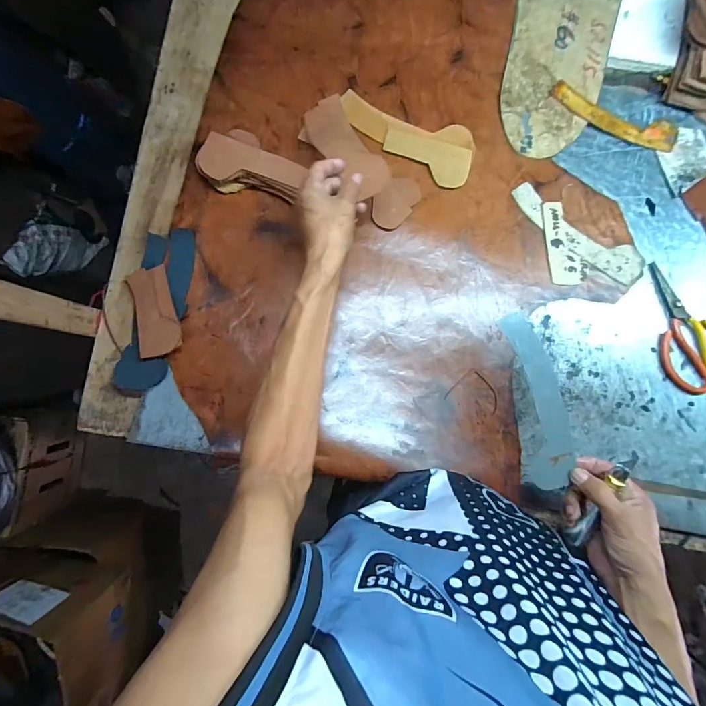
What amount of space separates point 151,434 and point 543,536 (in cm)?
46.7

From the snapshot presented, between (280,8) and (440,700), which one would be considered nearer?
(440,700)

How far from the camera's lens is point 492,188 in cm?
54.7

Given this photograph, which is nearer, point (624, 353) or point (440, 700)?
point (440, 700)

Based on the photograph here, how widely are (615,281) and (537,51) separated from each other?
0.362 metres

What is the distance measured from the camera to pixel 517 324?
1.449ft

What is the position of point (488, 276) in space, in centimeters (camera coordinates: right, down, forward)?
(18.8, -10.7, 53.7)

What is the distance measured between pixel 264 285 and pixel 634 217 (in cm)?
54.4

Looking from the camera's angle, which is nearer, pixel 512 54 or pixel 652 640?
pixel 652 640

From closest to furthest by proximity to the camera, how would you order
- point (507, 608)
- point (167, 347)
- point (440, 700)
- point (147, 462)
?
1. point (440, 700)
2. point (507, 608)
3. point (167, 347)
4. point (147, 462)

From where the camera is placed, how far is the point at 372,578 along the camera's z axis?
264 mm

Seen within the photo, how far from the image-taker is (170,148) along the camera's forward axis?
1.774ft

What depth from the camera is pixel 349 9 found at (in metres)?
0.567

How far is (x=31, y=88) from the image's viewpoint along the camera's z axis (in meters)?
1.074

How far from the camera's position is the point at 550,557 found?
358 mm

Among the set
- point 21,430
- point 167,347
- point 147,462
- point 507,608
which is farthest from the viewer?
point 147,462

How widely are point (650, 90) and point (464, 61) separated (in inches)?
11.43

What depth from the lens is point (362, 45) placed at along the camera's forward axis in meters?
0.567

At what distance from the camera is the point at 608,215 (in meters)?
0.561

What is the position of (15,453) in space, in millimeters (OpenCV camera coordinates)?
(-945, 279, 1064)

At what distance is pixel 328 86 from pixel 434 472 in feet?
1.853

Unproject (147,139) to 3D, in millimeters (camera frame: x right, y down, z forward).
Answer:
(-296, -307, 538)

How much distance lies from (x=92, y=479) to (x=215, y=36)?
55.55 inches
